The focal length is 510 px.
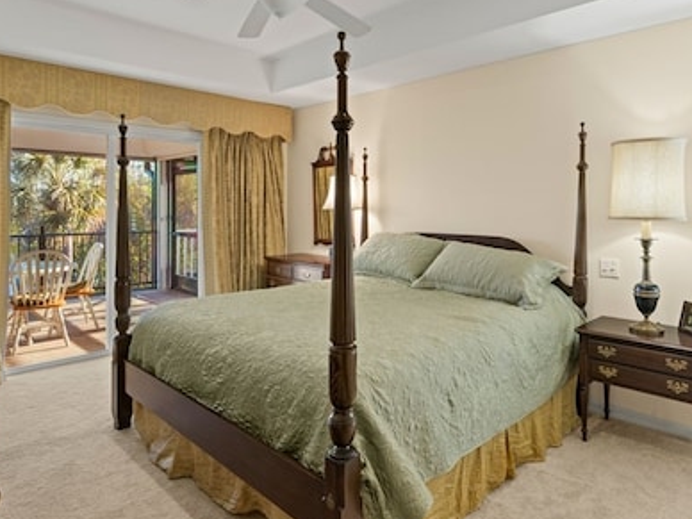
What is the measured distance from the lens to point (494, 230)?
12.2 feet

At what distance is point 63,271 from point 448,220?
322 centimetres

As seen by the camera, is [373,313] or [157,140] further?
[157,140]

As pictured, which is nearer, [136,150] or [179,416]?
[179,416]

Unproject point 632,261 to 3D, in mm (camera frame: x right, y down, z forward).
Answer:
(1770, 7, 3018)

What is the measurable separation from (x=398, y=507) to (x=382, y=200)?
10.6 ft

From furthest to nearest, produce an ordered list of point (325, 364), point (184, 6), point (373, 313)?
point (184, 6) > point (373, 313) > point (325, 364)

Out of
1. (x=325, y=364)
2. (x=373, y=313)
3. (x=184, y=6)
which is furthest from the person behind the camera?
(x=184, y=6)

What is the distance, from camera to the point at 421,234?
418 centimetres

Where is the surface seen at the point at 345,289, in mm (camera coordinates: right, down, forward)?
(3, 90, 1612)

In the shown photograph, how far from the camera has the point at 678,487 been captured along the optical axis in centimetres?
237

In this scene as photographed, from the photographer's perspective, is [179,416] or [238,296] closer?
[179,416]

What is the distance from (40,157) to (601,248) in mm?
4328

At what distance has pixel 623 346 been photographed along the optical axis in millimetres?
2639

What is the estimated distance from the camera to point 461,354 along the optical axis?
2212 mm

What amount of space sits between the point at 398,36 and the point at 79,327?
154 inches

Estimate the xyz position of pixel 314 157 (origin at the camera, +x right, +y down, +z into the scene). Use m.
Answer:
(-0.32, -1.09, 5.31)

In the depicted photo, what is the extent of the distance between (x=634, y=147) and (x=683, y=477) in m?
1.68

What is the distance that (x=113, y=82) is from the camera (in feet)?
13.9

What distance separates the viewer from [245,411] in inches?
82.7

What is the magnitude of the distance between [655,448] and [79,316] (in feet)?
15.5

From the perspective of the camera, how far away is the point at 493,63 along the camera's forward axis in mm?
3583

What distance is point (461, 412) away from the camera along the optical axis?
2117 mm
